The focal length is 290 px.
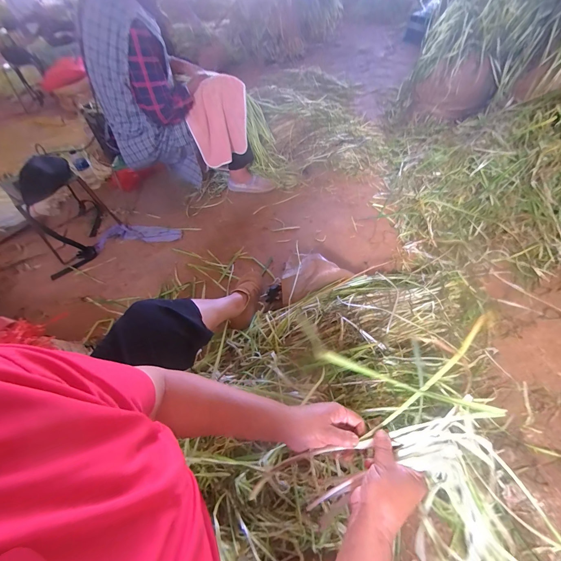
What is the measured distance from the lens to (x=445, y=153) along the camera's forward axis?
1.21 meters

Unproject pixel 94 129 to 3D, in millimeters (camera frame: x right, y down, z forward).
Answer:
(-972, -787, 1494)

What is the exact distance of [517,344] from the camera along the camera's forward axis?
0.88 meters

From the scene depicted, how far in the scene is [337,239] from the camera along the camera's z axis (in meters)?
1.20

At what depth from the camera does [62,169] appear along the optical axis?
1079 mm

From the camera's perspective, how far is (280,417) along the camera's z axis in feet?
1.28

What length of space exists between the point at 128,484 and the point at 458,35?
76.28 inches

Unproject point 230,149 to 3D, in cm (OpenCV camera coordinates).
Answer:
(-22.0, -58.3, 127.3)

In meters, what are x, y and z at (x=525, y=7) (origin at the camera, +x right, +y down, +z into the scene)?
(0.924, -1.029, 1.080)

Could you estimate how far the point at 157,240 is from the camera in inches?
50.46

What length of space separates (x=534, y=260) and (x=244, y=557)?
49.85 inches

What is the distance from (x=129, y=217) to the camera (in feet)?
4.53

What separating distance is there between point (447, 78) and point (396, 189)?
2.083 feet

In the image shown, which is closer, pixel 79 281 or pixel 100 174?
pixel 79 281

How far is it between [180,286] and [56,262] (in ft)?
1.96

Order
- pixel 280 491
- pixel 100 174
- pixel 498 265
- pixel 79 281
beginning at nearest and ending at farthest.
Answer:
1. pixel 280 491
2. pixel 498 265
3. pixel 79 281
4. pixel 100 174

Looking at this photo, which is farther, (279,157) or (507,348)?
(279,157)

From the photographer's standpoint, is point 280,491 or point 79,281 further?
point 79,281

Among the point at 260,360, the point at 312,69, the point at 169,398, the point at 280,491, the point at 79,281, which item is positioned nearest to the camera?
the point at 169,398

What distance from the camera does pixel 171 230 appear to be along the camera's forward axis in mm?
1299

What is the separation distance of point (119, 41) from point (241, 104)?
446 millimetres

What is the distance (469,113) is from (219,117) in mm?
1313

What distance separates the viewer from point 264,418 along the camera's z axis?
0.39m
